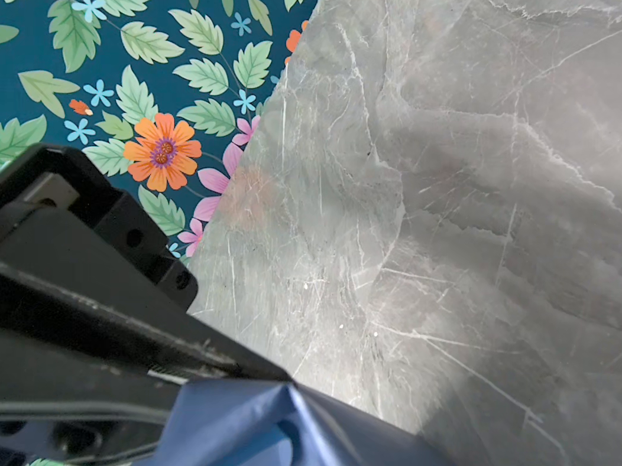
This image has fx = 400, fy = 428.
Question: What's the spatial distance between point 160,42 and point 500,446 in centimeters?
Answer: 65.2 centimeters

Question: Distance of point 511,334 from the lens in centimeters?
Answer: 19.4 centimeters

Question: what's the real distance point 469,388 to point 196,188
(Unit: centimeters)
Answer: 58.3 centimeters

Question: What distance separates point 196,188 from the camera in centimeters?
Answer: 70.7 centimeters

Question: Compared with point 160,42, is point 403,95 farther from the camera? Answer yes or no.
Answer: no

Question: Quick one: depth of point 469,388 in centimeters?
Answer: 20.3 centimeters

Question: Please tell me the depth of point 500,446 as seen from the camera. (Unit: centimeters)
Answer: 17.7 centimeters

